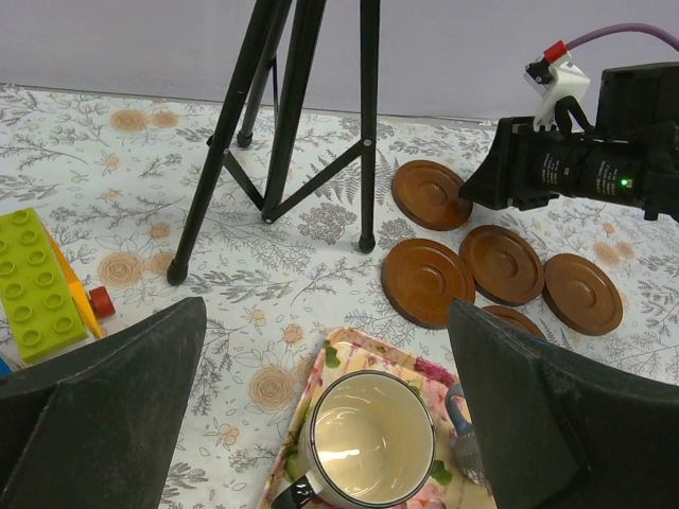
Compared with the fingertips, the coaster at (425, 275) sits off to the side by 4.2 inches to the right.
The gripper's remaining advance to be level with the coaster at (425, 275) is 8.1 inches.
